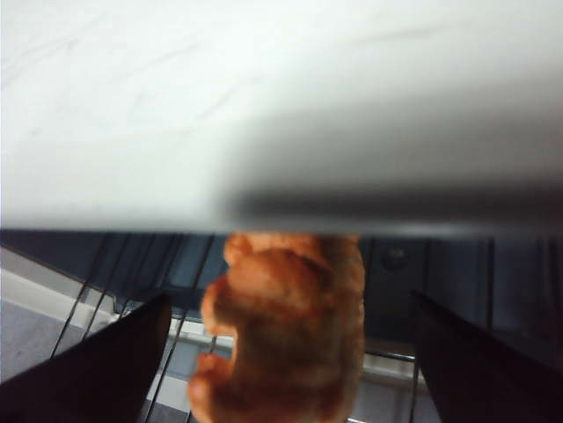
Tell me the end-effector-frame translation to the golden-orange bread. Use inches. left 0.0, then up 0.7, then back 0.9
